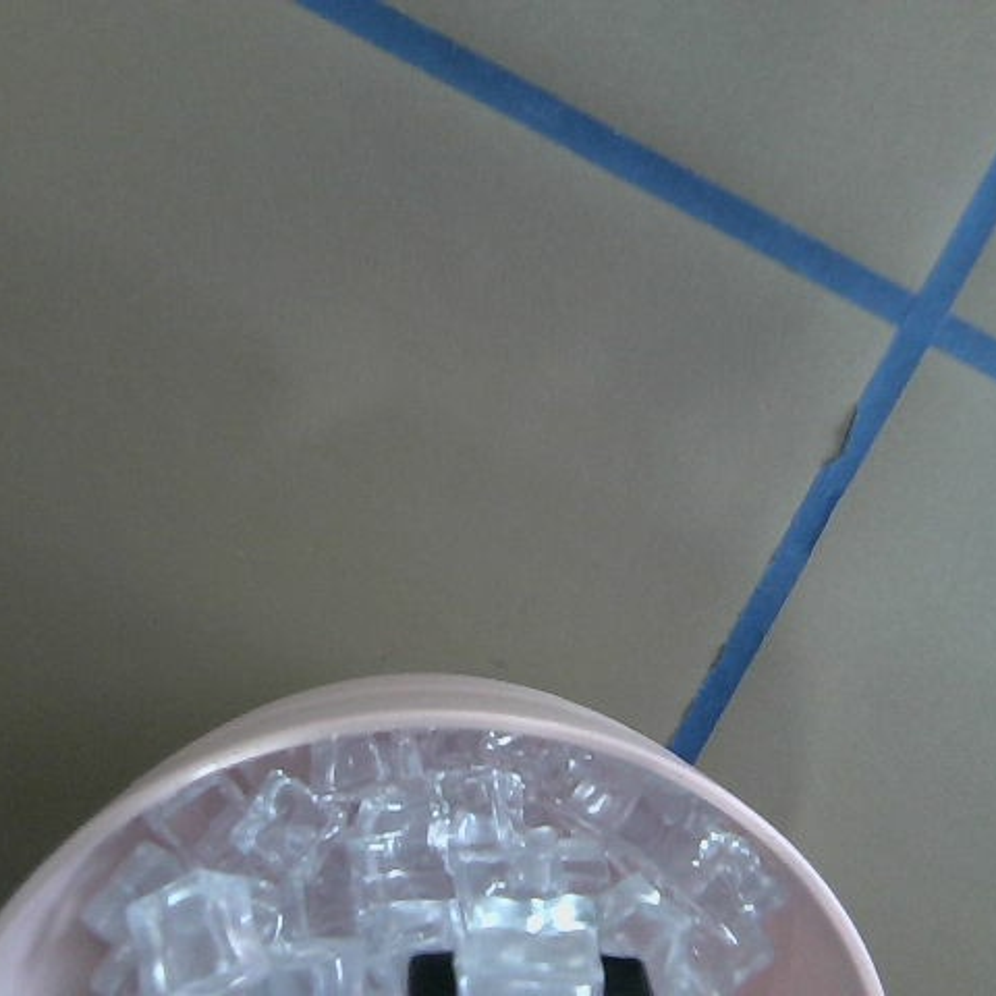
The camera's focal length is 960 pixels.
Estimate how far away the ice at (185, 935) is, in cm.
21.1
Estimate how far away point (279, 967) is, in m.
0.220
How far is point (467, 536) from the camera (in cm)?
27.3
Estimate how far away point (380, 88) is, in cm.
24.9
